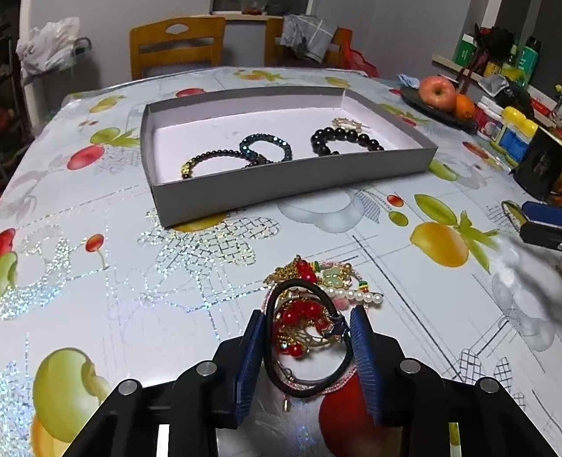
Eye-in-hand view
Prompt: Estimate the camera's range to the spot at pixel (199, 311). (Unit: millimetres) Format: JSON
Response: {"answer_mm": 143}

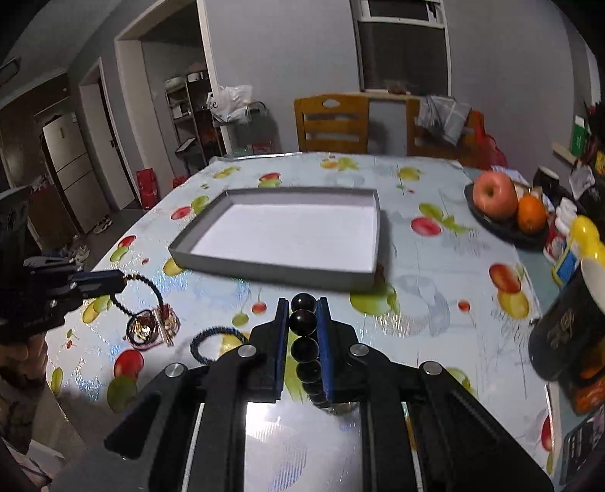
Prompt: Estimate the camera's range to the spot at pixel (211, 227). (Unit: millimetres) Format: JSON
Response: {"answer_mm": 412}

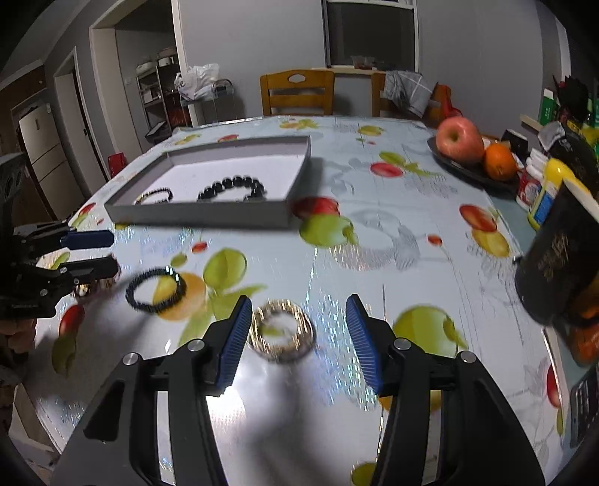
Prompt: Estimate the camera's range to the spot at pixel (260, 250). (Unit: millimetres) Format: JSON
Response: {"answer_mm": 215}

